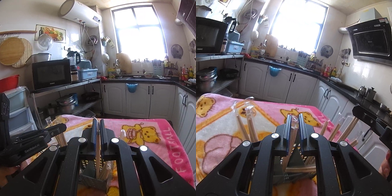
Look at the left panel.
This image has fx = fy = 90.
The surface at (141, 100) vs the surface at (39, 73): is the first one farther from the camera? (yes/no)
Yes.
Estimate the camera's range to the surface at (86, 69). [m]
1.35
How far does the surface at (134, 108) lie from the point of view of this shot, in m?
1.45
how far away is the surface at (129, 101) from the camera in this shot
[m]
1.46
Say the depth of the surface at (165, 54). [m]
1.38
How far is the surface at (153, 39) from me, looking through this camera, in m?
1.45
